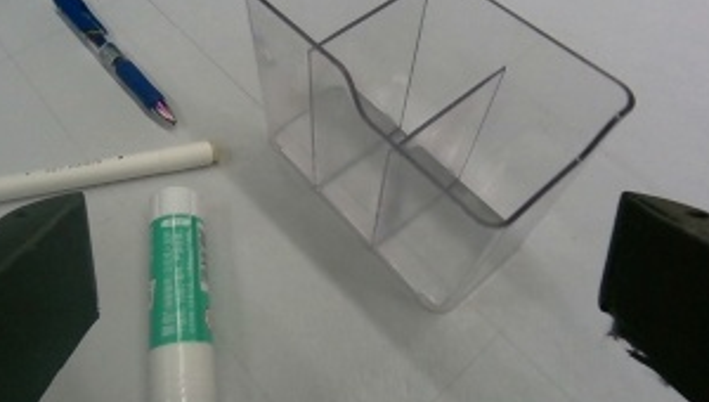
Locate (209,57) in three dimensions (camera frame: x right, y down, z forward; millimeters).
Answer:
(-87, -86, 299)

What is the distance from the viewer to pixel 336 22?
9.42 inches

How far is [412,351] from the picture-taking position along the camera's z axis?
0.223 m

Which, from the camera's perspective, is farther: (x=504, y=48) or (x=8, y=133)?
(x=8, y=133)

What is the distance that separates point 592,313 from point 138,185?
22.1cm

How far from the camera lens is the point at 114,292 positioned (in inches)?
8.92

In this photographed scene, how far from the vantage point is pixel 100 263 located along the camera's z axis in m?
0.233

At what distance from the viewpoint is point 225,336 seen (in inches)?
8.70

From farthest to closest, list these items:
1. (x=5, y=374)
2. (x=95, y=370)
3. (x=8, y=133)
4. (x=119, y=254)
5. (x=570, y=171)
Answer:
(x=8, y=133) → (x=119, y=254) → (x=95, y=370) → (x=570, y=171) → (x=5, y=374)

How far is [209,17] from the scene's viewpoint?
1.033 ft

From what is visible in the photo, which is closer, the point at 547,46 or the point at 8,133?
the point at 547,46

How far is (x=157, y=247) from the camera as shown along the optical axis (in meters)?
0.214

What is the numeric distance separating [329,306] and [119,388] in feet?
0.312

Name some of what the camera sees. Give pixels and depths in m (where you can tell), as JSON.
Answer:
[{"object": "clear divided organizer", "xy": [438, 98]}, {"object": "white pen", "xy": [74, 176], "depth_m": 0.243}, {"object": "green-and-white glue stick", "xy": [180, 296], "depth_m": 0.203}]

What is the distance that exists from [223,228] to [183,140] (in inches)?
2.33

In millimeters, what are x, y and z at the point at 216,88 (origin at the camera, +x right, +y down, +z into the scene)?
(-80, -65, 287)

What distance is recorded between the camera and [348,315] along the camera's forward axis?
9.00 inches

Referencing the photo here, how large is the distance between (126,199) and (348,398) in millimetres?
143
